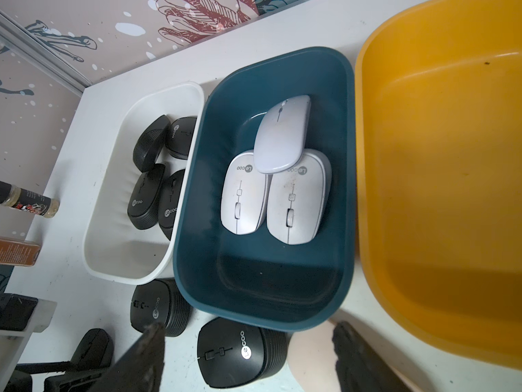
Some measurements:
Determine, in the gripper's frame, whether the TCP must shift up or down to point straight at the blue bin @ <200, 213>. Down.
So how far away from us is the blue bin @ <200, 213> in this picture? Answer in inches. 10.2 inches.
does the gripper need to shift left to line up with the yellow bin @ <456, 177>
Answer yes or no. No.
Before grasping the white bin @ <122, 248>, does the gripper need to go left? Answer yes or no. Yes.
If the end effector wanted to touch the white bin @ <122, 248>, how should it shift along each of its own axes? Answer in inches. Left by 7.6 inches, down by 4.8 inches, forward by 8.5 inches.
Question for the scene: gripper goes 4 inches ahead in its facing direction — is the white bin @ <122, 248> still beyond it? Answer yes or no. Yes.
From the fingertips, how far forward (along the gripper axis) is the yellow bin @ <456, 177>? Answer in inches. 5.0 inches.
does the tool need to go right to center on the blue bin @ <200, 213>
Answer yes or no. No.
